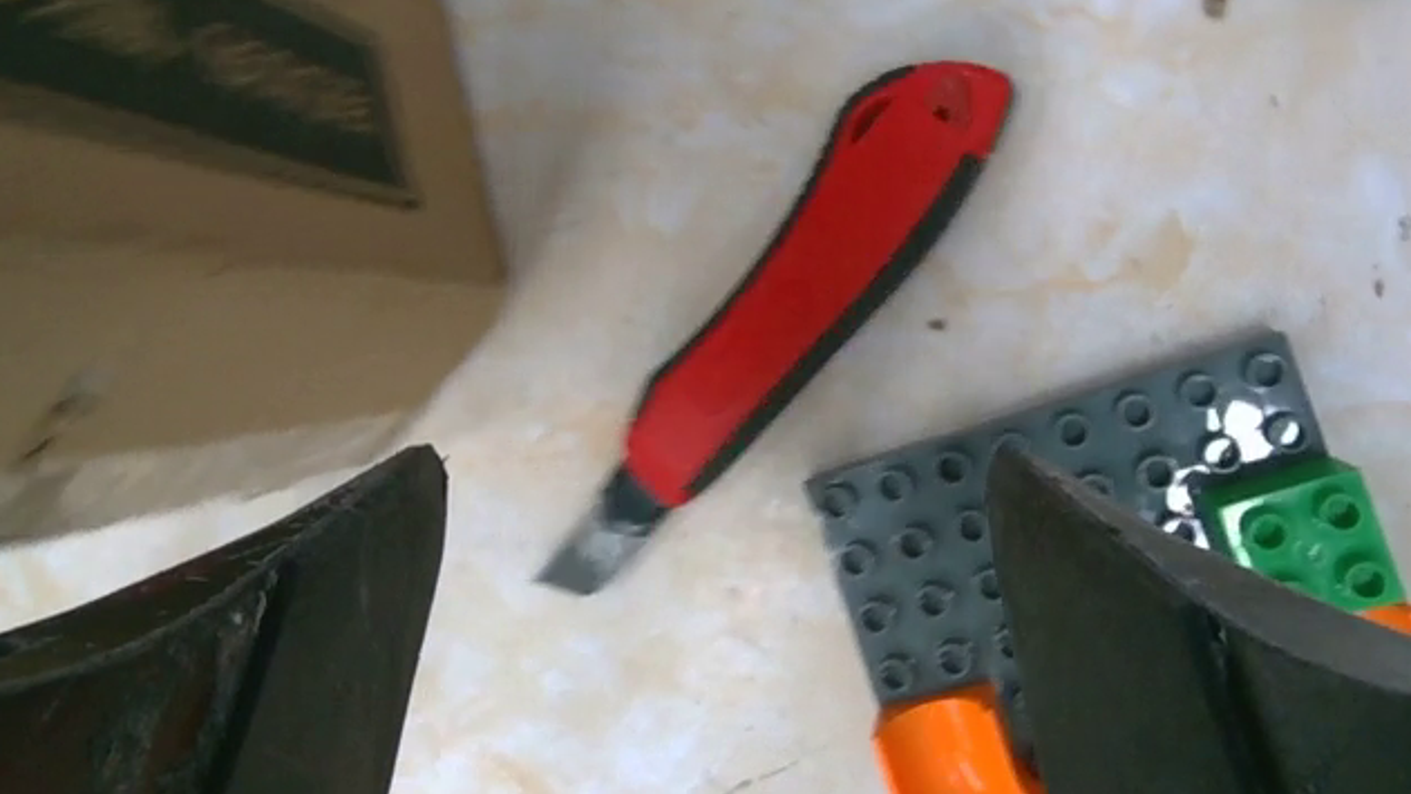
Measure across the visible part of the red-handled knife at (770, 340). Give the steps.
Actual size ≈ 18.2 cm
Opposite edges: (592, 591), (968, 62)
Size in the image = √((968 − 592)² + (591 − 62)²) = 649 px
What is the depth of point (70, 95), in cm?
15.0
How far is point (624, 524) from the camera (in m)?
0.28
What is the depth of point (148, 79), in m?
0.17
